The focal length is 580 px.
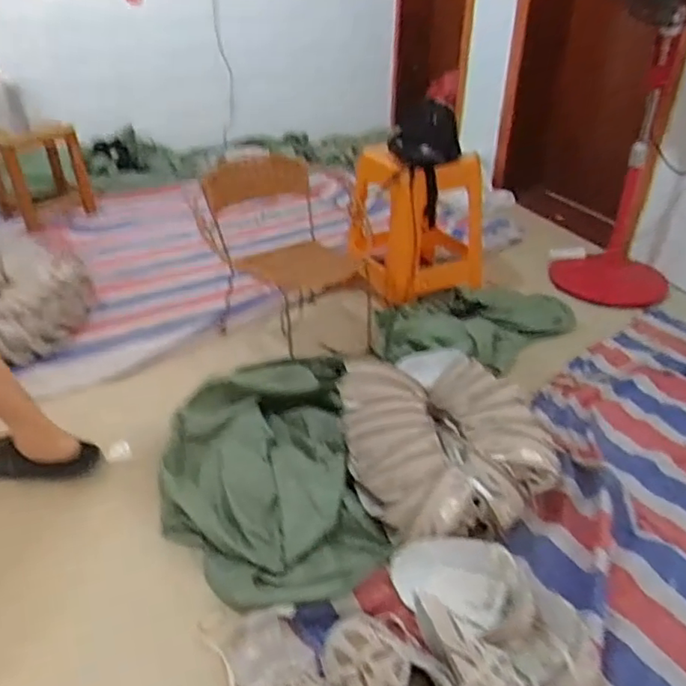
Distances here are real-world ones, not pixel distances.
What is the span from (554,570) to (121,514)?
0.855 metres

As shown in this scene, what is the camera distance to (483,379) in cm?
131.1

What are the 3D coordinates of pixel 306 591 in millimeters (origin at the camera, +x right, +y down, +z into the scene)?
(-63, 431, 1002)

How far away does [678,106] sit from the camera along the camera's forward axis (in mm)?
1816

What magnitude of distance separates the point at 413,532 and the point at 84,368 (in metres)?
1.014

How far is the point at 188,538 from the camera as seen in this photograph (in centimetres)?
111.7

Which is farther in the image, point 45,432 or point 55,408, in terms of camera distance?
point 55,408

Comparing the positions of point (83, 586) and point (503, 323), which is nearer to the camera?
point (83, 586)

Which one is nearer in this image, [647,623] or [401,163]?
[647,623]

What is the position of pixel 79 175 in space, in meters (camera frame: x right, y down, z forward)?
(-1.128, -0.717, 2.474)

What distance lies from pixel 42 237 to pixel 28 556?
4.560ft

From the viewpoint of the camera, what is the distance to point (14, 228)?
231.9cm

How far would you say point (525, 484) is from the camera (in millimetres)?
1119

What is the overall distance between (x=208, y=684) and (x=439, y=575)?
16.45 inches

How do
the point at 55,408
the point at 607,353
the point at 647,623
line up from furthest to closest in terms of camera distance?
the point at 607,353 > the point at 55,408 > the point at 647,623

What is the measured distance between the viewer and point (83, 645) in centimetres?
105.6

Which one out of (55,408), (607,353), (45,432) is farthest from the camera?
(607,353)

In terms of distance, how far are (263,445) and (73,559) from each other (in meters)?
0.427

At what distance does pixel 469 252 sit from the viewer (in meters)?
1.861

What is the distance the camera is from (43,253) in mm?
1713

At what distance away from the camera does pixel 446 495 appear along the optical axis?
1.050m

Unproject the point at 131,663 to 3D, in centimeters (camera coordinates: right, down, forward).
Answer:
(-37.3, 56.4, 101.8)

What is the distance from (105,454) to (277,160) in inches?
35.45
